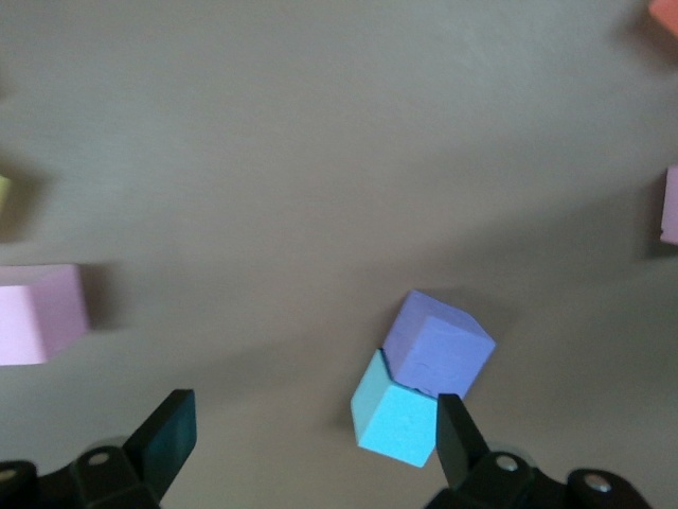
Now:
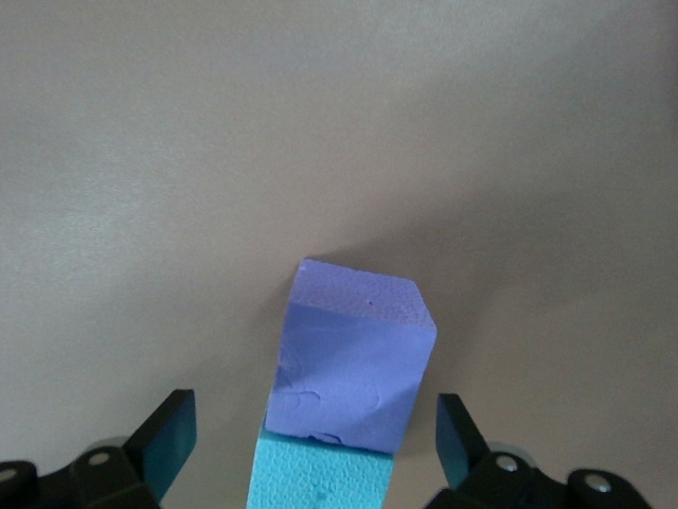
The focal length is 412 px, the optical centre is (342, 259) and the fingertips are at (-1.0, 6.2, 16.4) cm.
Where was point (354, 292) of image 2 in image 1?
[448, 315]
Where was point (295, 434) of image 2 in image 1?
[409, 385]
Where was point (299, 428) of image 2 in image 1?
[412, 383]
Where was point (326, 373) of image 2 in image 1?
[433, 355]
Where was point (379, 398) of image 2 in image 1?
[457, 374]
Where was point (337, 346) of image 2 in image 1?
[443, 342]
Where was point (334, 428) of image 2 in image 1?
[430, 386]
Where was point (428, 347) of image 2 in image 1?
[488, 352]
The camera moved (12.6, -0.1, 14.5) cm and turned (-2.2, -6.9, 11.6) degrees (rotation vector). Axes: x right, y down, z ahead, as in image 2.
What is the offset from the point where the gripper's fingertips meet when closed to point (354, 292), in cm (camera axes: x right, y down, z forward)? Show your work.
Same point in image 1: (448, 315)
Lens distortion: small
With the camera's turn undone = (448, 315) rotated by (2.2, 6.9, -11.6) degrees = (510, 273)
Parallax in x = 510 - 354 = 156 px
Pixels from centre = 510 - 342 = 168 px
Depth = (focal length * move right - pixels from centre * move ahead) / parallax = (412 * 12.6 - 168 * 14.5) / 156 = (5191.2 - 2436) / 156 = 2755.2 / 156 = 17.7 cm
Right of the camera = (x - centre x) * depth / focal length = (354 - 342) * 17.7 / 412 = 0.5 cm
Down from the camera = (y - centre y) * depth / focal length = (292 - 259) * 17.7 / 412 = 1.4 cm
Offset = (right, down, depth) - fingertips = (0.5, 1.4, 17.7) - (-1.0, 6.2, 16.4) = (1.5, -4.8, 1.3) cm
Between the fingers? no
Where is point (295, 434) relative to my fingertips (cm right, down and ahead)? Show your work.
Same point in image 1: (409, 385)
Lens distortion: small
With the camera's turn undone = (409, 385) rotated by (2.2, 6.9, -11.6) degrees = (483, 350)
Parallax in x = 483 - 295 = 188 px
Pixels from centre = 483 - 342 = 141 px
Depth = (focal length * move right - pixels from centre * move ahead) / parallax = (412 * 12.6 - 141 * 14.5) / 188 = (5191.2 - 2044.5) / 188 = 3146.7 / 188 = 16.7 cm
Right of the camera = (x - centre x) * depth / focal length = (295 - 342) * 16.7 / 412 = -1.9 cm
Down from the camera = (y - centre y) * depth / focal length = (434 - 259) * 16.7 / 412 = 7.1 cm
Offset = (right, down, depth) - fingertips = (-1.9, 7.1, 16.7) - (-1.0, 6.2, 16.4) = (-0.9, 0.9, 0.3) cm
Between the fingers? yes
